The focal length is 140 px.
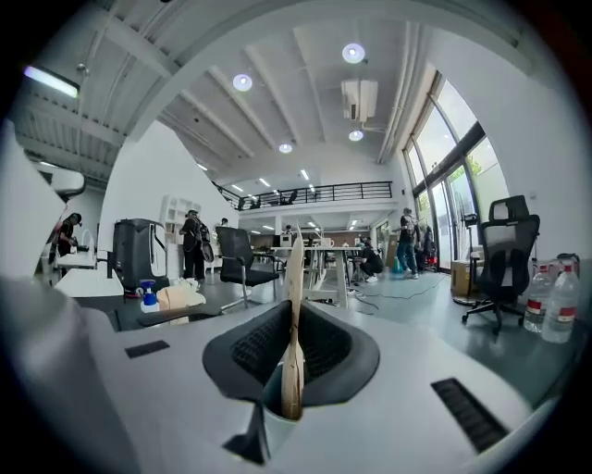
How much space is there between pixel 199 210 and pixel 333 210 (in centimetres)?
480.3

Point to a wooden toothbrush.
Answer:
[292, 352]

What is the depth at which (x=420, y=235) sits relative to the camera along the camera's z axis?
3025 millimetres

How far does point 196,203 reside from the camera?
3.241 m

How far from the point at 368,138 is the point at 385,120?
3.773ft

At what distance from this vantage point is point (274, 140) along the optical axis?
6.129m

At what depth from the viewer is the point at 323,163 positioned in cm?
594.9

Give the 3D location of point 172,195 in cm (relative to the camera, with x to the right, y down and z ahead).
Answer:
(-289.0, -89.8, 255.6)

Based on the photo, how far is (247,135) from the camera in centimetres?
570.9

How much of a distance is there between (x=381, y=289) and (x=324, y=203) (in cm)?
432.9

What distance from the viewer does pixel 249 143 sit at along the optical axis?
6281 millimetres

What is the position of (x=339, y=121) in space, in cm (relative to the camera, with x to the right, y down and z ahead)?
(173.4, -451.9, 457.5)

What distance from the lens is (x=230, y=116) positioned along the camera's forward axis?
175.87 inches

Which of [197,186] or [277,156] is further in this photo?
[277,156]

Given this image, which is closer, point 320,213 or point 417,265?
point 417,265

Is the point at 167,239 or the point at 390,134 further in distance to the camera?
the point at 390,134

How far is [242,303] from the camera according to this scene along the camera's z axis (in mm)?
1653

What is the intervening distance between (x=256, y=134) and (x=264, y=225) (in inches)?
188.74
